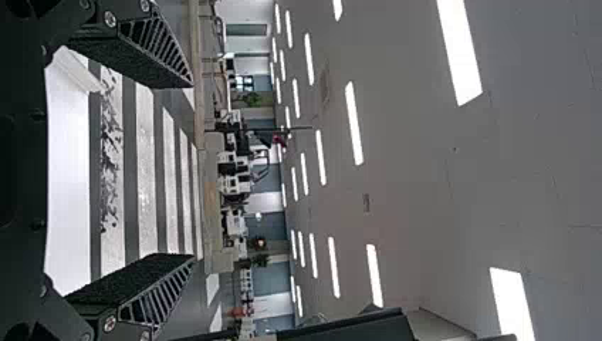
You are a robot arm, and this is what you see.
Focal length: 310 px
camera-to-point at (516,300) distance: 1.92 m
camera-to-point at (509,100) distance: 1.87 m
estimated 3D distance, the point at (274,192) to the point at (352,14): 9.73 m
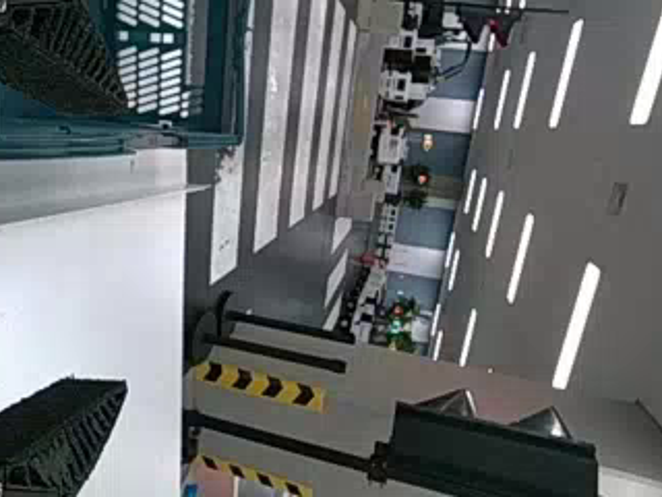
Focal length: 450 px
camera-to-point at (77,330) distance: 0.49 m
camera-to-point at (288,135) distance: 3.75 m
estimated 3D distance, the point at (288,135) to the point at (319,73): 0.99 m
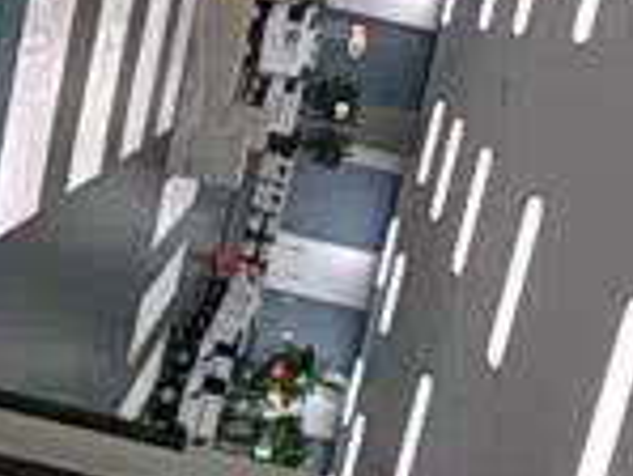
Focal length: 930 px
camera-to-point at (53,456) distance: 3.12 m
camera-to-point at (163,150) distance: 6.43 m
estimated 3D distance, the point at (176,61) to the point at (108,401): 2.59 m
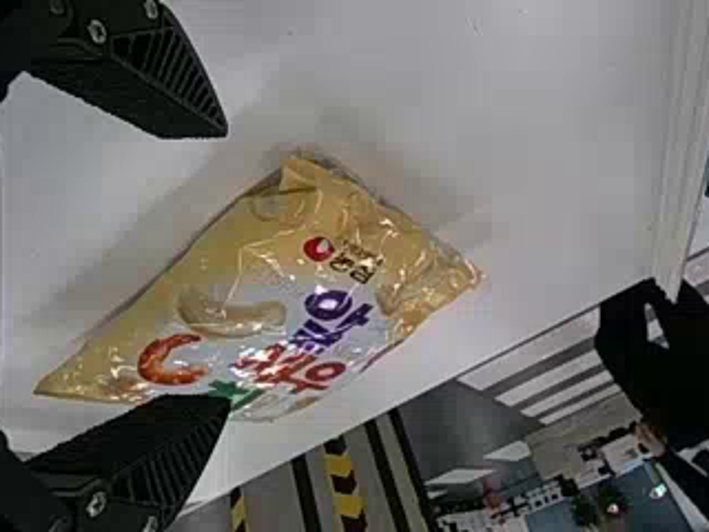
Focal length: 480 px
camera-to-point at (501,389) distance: 3.79 m
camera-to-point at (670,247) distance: 0.45 m
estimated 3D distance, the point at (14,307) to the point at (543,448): 6.69 m
